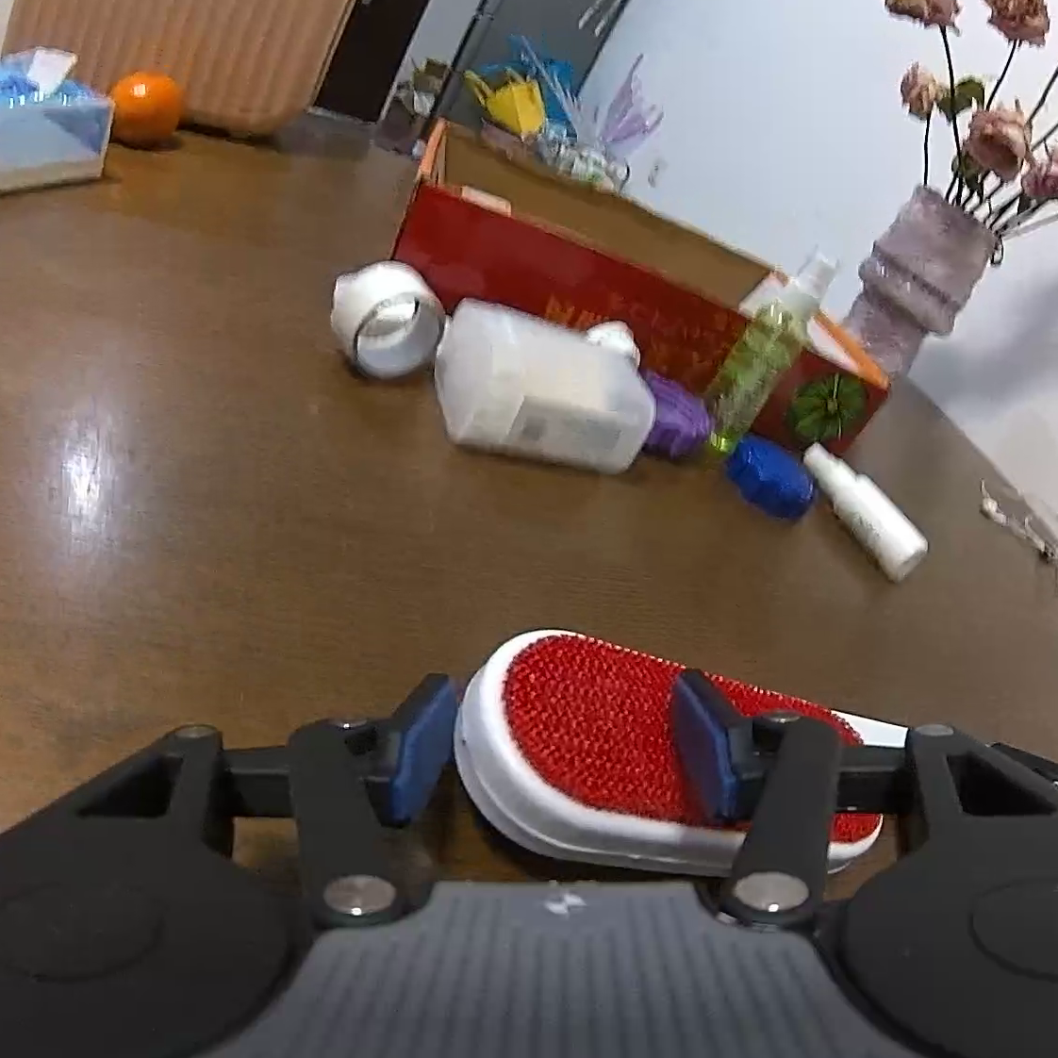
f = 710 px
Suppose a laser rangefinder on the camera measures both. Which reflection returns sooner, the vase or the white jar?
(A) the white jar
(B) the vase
(A)
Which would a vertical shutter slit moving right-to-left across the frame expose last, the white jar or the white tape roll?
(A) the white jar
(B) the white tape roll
(B)
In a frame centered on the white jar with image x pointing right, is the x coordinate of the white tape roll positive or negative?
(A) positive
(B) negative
(B)
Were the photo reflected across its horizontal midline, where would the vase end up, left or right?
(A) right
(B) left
(A)
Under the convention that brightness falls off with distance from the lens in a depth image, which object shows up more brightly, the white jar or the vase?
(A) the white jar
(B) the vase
(A)
